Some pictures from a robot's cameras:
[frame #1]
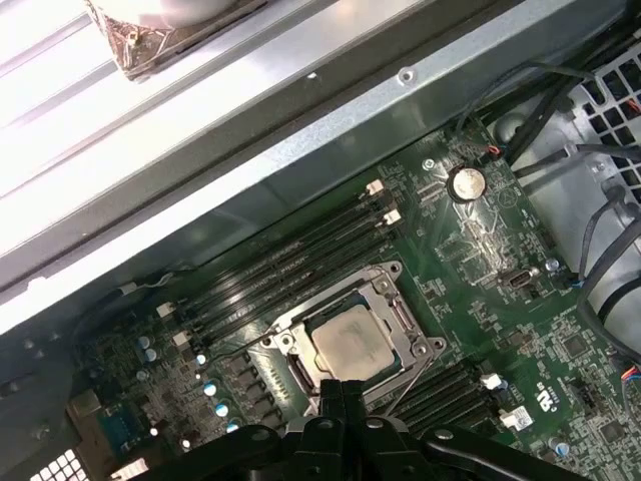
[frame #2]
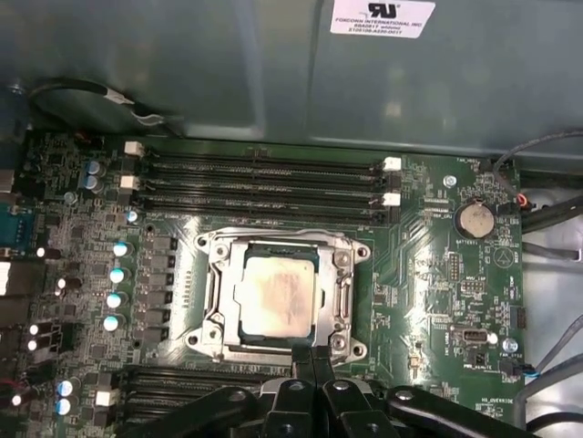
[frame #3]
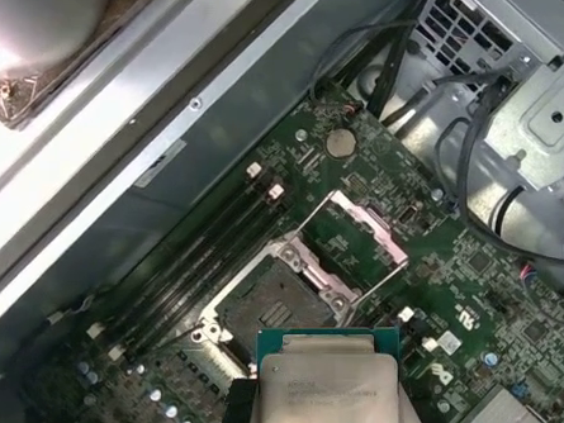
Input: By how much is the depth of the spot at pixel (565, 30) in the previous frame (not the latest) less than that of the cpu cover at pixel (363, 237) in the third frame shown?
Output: 0.228 m
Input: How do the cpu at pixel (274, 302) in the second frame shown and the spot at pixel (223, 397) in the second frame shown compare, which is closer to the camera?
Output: the spot at pixel (223, 397) in the second frame shown
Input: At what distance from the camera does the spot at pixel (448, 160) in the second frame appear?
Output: 0.221 m
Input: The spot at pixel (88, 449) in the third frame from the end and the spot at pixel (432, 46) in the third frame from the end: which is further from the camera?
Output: the spot at pixel (88, 449) in the third frame from the end
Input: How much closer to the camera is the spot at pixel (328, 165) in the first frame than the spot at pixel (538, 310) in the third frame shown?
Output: 0.134 m
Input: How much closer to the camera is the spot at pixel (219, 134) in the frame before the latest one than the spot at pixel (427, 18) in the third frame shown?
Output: 0.098 m
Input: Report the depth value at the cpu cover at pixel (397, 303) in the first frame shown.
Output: 0.246 m
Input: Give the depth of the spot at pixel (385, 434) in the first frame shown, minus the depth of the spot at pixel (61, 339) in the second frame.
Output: -0.090 m
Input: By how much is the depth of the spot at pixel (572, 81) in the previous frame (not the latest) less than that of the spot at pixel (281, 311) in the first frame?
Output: 0.116 m
